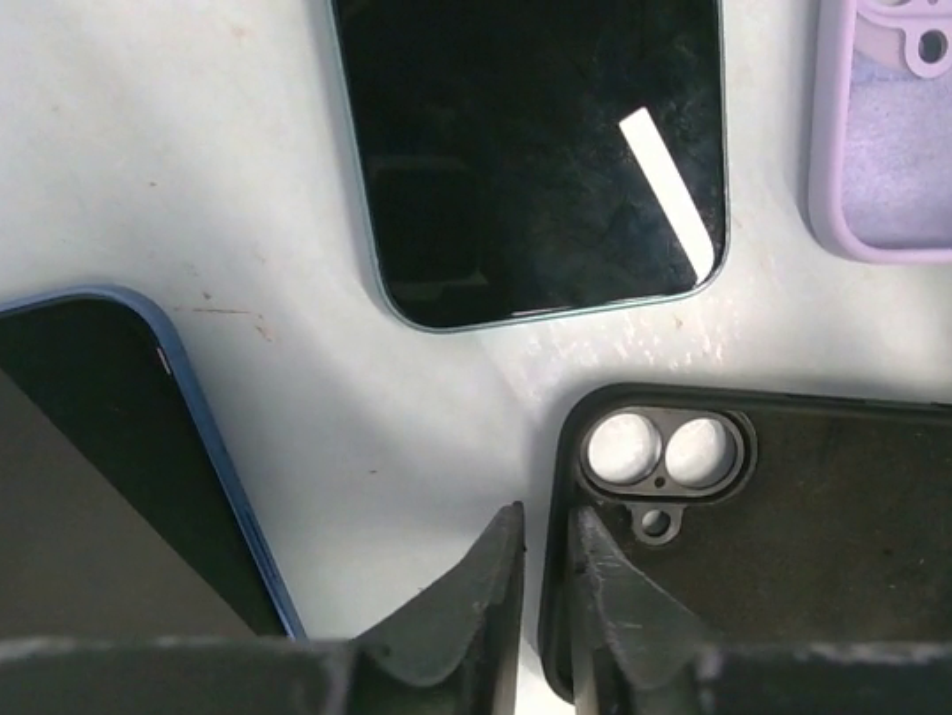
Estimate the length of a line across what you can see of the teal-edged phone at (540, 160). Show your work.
Actual size: about 7.0 cm
Edge pixels: (360, 165), (722, 156)
Apparent size = sqrt((722 - 360)^2 + (165 - 156)^2) = 362 px
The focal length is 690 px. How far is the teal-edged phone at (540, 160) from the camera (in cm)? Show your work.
Distance = focal length * actual size / apparent size = 690 * 7.0 / 362 = 13.3 cm
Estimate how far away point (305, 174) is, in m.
0.127
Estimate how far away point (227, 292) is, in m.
0.129
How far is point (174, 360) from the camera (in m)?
0.124
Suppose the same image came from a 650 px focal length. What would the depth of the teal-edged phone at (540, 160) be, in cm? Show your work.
Distance = focal length * actual size / apparent size = 650 * 7.0 / 362 = 12.6 cm
